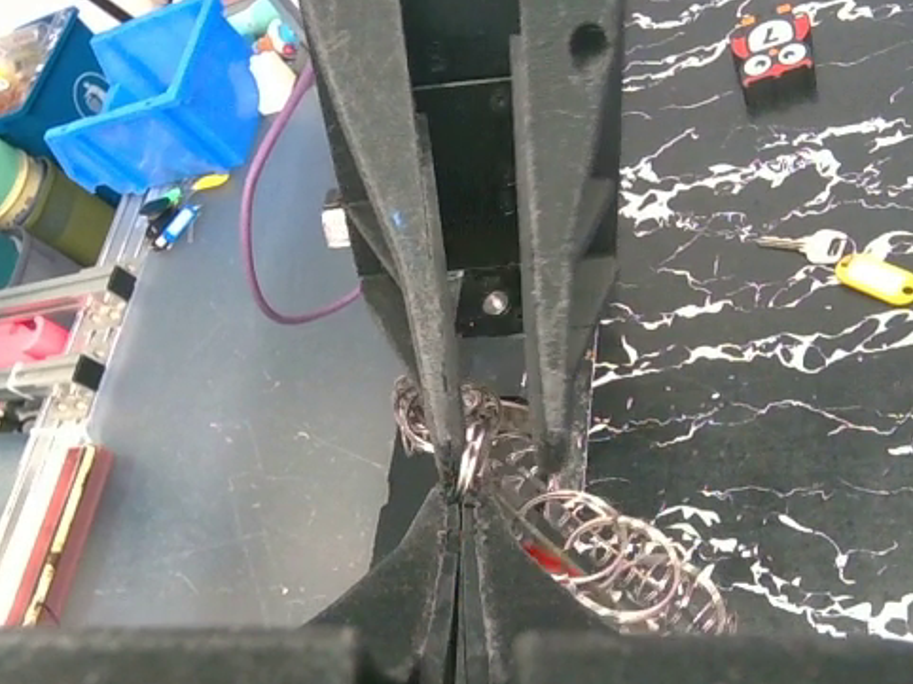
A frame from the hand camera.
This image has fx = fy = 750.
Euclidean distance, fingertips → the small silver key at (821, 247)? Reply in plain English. Straight-line range from the fingertips to the small silver key at (821, 247): 0.407 metres.
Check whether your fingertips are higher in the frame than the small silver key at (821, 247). No.
